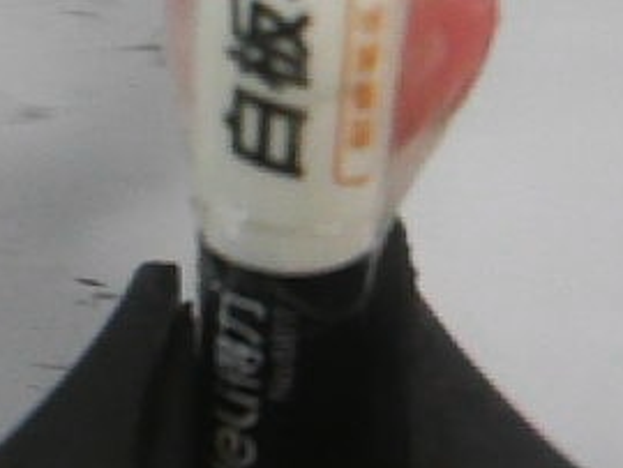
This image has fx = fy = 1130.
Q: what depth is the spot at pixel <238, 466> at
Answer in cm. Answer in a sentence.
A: Along the camera's viewing axis, the spot at pixel <238, 466> is 10.3 centimetres out.
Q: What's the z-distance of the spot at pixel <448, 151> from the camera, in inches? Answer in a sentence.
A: The distance from the camera to the spot at pixel <448, 151> is 7.3 inches.
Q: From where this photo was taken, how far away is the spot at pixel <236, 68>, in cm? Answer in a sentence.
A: The distance from the camera to the spot at pixel <236, 68> is 8.3 centimetres.
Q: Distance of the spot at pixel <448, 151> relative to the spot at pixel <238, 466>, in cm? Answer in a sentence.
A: The straight-line distance between the spot at pixel <238, 466> and the spot at pixel <448, 151> is 9.3 centimetres.
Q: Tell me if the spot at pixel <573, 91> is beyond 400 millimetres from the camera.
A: no
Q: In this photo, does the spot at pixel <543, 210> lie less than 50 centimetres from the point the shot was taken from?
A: yes
